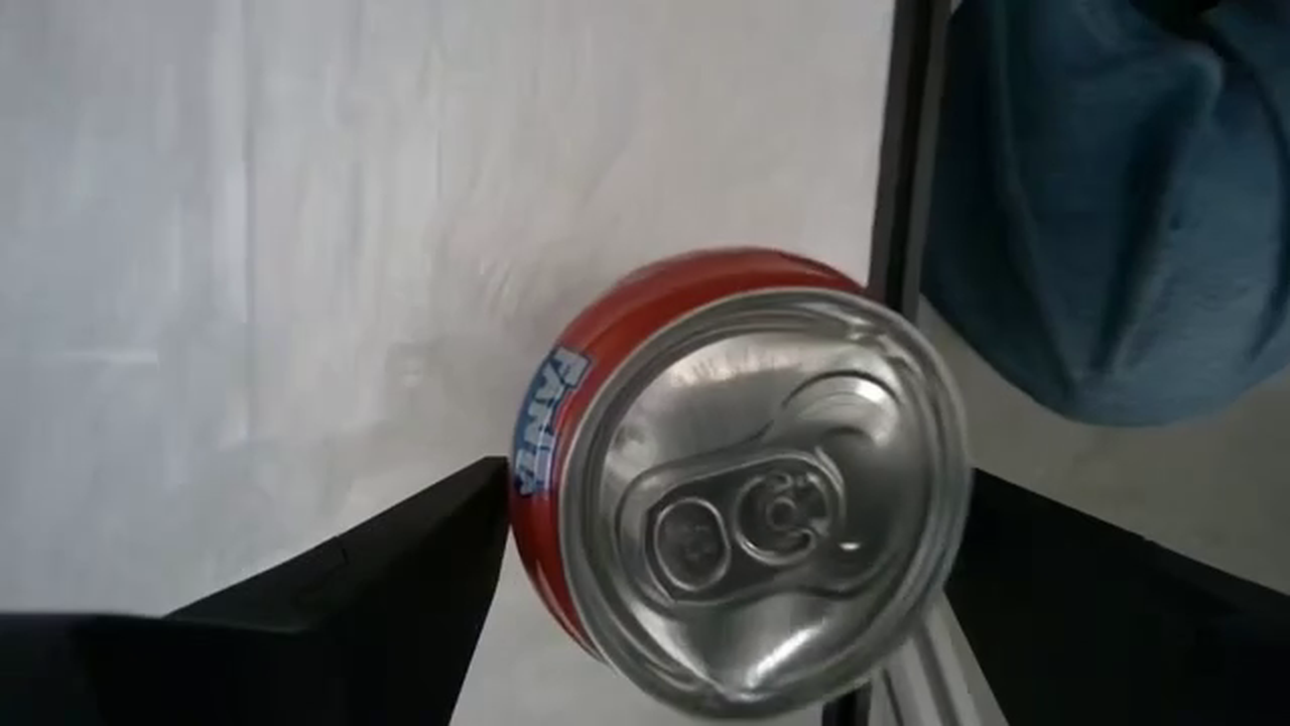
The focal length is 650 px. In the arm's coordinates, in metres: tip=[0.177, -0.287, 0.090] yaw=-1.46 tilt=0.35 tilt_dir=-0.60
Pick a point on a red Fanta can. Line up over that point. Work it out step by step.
Red Fanta can: at (736, 503)
Going straight down, the gripper lands at: (711, 483)
Offset right in the image ≈ -0.005 m (measured in the arm's xy plane; from this camera angle, the point appears right of the landing spot)
Offset up in the image ≈ 0.004 m
Image right, in the arm's axes = (cos(yaw), sin(yaw)) = (cos(-1.46), sin(-1.46)) = (0.111, -0.994)
Image up, in the arm's axes = (-sin(yaw), cos(yaw)) = (0.994, 0.111)
Move = offset right × image right + offset up × image up = -0.005 × (0.111, -0.994) + 0.004 × (0.994, 0.111) = (0.003, 0.005) m
New position = tip + move = (0.177, -0.287) + (0.003, 0.005) = (0.180, -0.282) m
Length of the move = √(0.003² + 0.005²) = 0.006 m
Lined up to begin with (within 0.02 m)? 0.006 < 0.02, so yes
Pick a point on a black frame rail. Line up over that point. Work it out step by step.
Black frame rail: at (912, 164)
Going straight down, the gripper lands at: (711, 483)
Offset right in the image ≈ 0.096 m
Offset up in the image ≈ 0.075 m
Image right, in the arm's axes = (cos(yaw), sin(yaw)) = (cos(-1.46), sin(-1.46)) = (0.111, -0.994)
Image up, in the arm's axes = (-sin(yaw), cos(yaw)) = (0.994, 0.111)
Move = offset right × image right + offset up × image up = 0.096 × (0.111, -0.994) + 0.075 × (0.994, 0.111) = (0.085, -0.087) m
New position = tip + move = (0.177, -0.287) + (0.085, -0.087) = (0.262, -0.374) m
Length of the move = √(0.085² + (-0.087)²) = 0.122 m
Lined up to begin with (within 0.02 m)? 0.122 ≥ 0.02, so no
